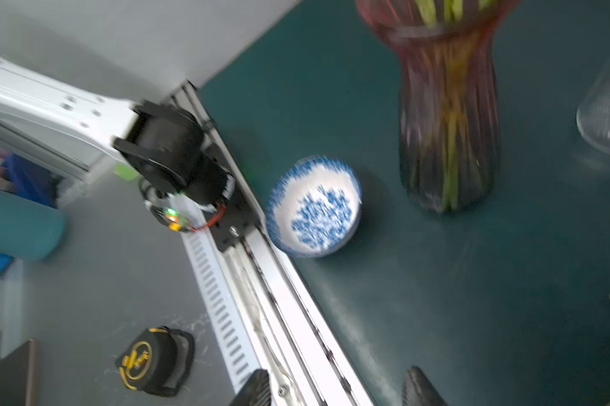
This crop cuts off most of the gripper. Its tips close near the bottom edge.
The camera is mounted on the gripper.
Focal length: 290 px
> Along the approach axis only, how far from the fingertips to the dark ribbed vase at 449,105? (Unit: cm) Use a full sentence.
For the fingertips to be even with the dark ribbed vase at 449,105, the arm must advance 20 centimetres.
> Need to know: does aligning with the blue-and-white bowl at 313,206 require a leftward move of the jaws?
yes
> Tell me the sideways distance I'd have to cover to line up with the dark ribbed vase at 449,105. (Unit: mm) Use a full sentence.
The horizontal offset in the image from the tool tip to the dark ribbed vase at 449,105 is 101 millimetres right.
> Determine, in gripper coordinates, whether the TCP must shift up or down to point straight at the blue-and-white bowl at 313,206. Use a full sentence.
To aim directly at the blue-and-white bowl at 313,206, the end effector must shift, in its own frame, down.
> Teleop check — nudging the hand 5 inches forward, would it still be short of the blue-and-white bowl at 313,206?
yes
